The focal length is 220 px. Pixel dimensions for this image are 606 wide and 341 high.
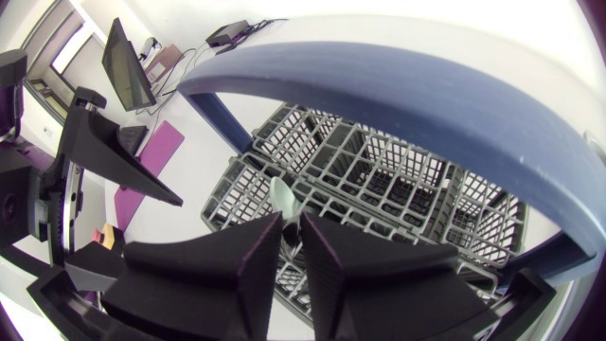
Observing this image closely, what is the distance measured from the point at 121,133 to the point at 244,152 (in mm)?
1091

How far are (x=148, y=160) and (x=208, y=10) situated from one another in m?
0.896

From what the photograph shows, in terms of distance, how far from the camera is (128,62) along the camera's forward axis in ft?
1.836

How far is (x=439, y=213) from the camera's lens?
9.8 cm

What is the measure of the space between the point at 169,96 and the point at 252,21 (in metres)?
0.503

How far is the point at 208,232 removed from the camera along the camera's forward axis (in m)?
0.310

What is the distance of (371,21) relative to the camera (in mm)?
464

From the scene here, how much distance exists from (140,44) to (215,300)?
107.39 inches

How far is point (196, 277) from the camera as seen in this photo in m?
0.035

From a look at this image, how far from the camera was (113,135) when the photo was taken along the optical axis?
102 mm

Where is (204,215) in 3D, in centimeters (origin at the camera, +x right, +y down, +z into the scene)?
(-7.4, 4.6, 16.3)

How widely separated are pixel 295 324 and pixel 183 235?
0.250 metres

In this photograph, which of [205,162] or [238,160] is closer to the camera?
[238,160]

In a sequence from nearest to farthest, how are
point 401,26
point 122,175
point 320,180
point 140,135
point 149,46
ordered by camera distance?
point 122,175 → point 320,180 → point 401,26 → point 140,135 → point 149,46

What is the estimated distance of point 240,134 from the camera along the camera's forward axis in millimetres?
168

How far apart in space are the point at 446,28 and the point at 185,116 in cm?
74.7

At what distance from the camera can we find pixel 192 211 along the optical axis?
35.1 cm

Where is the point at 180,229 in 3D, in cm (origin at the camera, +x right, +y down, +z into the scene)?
(-20.9, 12.9, 34.1)

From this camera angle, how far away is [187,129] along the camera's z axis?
0.526 meters

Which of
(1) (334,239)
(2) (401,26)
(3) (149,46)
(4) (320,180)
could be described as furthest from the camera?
(3) (149,46)

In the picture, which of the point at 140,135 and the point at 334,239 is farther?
the point at 140,135

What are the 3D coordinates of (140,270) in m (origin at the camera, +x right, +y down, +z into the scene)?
(-0.034, 0.025, 0.034)

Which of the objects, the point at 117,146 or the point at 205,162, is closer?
the point at 117,146
